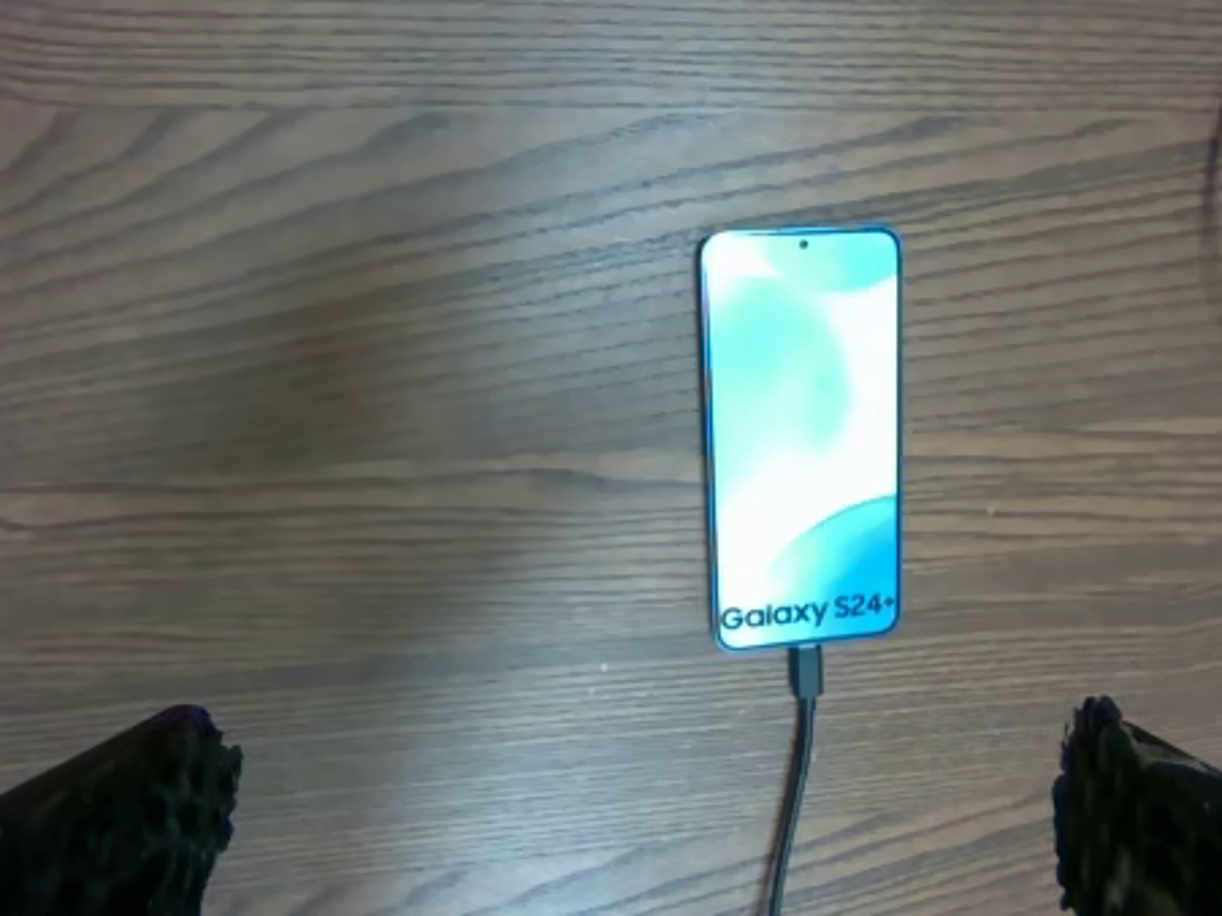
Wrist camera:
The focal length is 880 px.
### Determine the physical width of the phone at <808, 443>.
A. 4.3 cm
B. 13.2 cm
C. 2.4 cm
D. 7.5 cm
D

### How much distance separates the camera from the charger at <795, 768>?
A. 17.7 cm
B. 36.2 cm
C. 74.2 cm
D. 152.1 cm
B

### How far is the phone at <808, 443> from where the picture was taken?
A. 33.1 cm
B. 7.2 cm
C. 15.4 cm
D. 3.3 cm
A

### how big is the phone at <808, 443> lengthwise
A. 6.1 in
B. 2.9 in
A

